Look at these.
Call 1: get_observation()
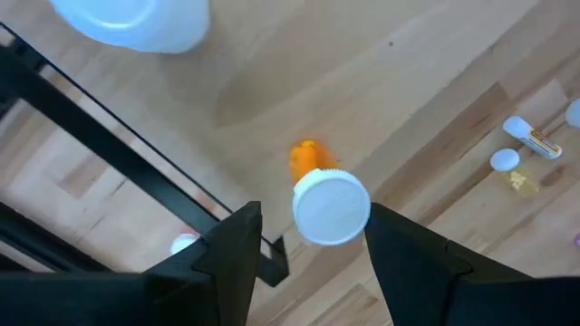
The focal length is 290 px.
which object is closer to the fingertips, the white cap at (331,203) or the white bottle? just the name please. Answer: The white cap.
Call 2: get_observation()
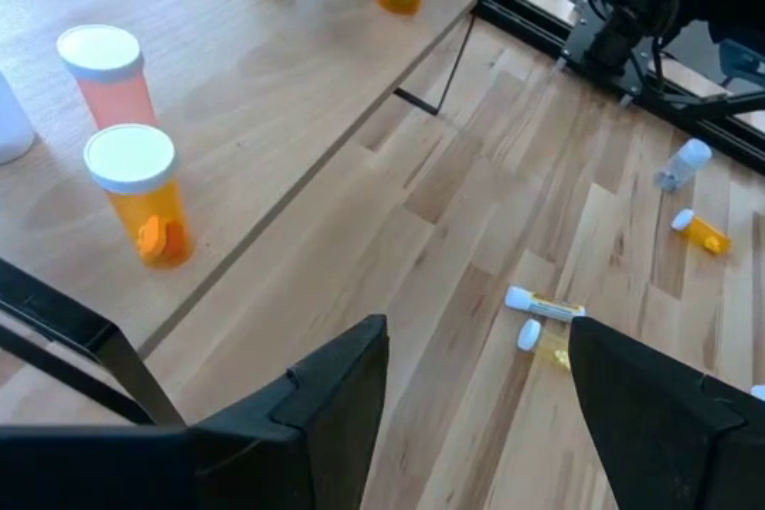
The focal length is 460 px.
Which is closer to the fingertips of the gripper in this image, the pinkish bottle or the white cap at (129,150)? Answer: The white cap.
